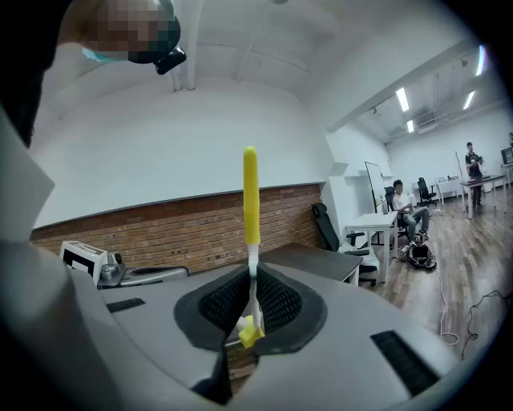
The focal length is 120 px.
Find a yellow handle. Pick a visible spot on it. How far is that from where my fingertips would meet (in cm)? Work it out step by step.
Where the fingertips would meet: at (248, 260), depth ≈ 10.7 cm
Yellow handle: at (252, 197), depth ≈ 10.1 cm
Forward = object depth − fingertip depth = 10.1 − 10.7 = -0.6 cm
Right of the fingertips ≈ 0.4 cm
Down from the fingertips ≈ -5.8 cm
Distance = √(forward² + right² + down²) = √((-0.6)² + 0.4² + (-5.8)²) = 5.8 cm
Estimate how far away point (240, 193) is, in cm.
122.2
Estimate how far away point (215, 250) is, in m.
1.060
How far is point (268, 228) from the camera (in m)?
1.278
